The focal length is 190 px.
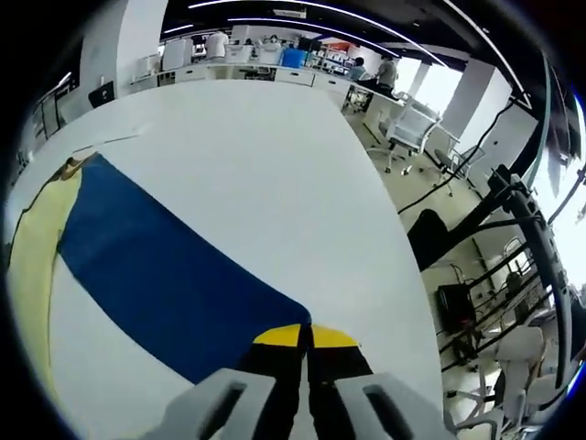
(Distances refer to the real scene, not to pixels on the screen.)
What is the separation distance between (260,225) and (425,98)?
5.37 metres

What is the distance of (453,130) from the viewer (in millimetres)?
2542

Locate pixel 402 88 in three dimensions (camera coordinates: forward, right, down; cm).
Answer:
(333.7, 253.0, -373.6)

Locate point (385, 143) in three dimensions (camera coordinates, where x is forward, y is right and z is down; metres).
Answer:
(2.308, 1.155, -1.294)

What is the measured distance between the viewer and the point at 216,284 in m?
0.13

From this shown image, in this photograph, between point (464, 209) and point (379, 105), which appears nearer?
point (464, 209)

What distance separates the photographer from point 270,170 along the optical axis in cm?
23.3

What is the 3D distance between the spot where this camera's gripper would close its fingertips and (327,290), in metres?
0.03

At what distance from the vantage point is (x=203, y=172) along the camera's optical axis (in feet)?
0.68

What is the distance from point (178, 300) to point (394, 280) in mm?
189

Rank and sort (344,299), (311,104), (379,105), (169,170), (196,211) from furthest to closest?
(379,105), (311,104), (169,170), (196,211), (344,299)

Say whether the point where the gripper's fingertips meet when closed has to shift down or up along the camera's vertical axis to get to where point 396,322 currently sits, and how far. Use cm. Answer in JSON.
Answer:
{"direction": "down", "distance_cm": 2.1}

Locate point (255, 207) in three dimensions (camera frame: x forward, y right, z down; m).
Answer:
(0.190, -0.047, -0.029)

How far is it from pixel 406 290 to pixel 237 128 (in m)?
0.35

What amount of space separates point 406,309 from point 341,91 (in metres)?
2.23

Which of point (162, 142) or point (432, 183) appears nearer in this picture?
point (162, 142)

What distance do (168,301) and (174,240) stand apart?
5.3cm

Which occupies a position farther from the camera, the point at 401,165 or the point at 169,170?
the point at 401,165

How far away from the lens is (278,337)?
0.297ft

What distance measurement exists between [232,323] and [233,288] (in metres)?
0.03

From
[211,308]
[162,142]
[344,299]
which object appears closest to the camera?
[211,308]

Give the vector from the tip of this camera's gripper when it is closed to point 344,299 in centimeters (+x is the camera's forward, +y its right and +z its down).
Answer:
(2.3, 2.4, -0.3)

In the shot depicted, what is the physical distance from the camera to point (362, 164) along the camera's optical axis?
0.973 feet

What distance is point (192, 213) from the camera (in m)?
0.17

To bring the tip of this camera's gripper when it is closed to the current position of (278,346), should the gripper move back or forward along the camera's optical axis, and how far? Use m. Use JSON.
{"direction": "back", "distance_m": 0.045}

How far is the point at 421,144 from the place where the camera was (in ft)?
5.59

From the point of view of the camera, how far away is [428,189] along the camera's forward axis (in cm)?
208.3
